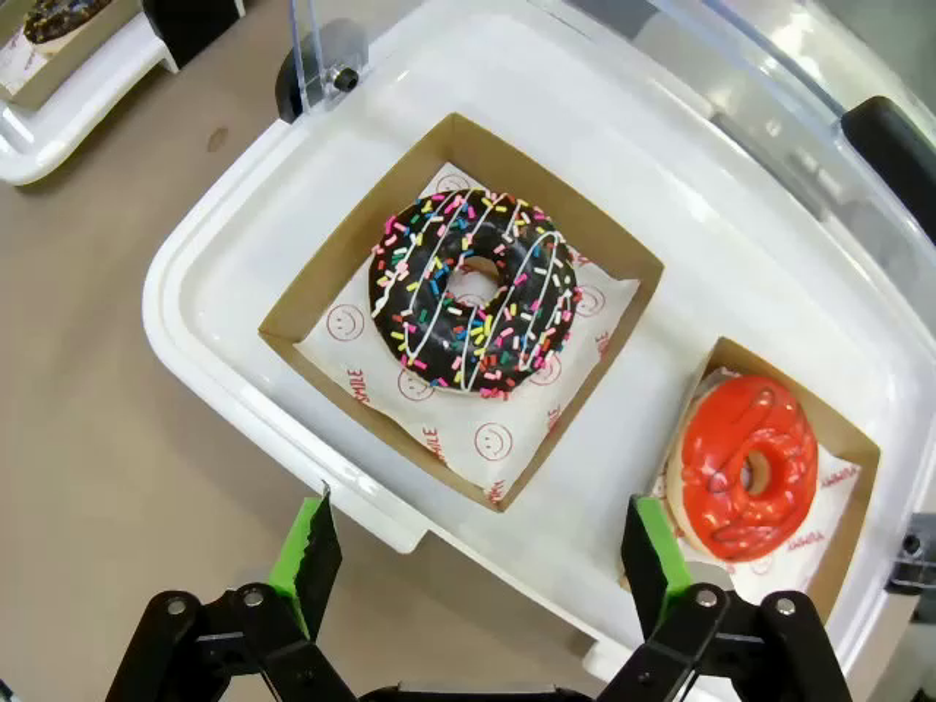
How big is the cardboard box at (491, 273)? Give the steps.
Physical size ≈ 14.3 cm
Opposite edges: (371, 432), (562, 182)
Size in the image = √((562 - 371)² + (432 - 182)²) = 315 px
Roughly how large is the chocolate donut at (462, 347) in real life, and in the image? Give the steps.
Physical size ≈ 8.9 cm
Opposite edges: (371, 271), (573, 309)
Size in the image = √((573 - 371)² + (309 - 271)²) = 206 px
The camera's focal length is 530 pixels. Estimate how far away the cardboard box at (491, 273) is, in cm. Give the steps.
Depth = focal length × physical size / size in the image = 530 × 14.3 / 315 = 24.1 cm
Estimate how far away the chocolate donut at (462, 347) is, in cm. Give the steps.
Depth = focal length × physical size / size in the image = 530 × 8.9 / 206 = 22.9 cm
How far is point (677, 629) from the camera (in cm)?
8.1
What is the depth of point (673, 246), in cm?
27.8
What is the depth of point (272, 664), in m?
0.07
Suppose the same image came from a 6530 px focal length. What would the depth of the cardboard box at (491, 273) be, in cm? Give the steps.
Depth = focal length × physical size / size in the image = 6530 × 14.3 / 315 = 296.4 cm
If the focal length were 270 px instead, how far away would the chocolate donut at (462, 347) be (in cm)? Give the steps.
Depth = focal length × physical size / size in the image = 270 × 8.9 / 206 = 11.7 cm
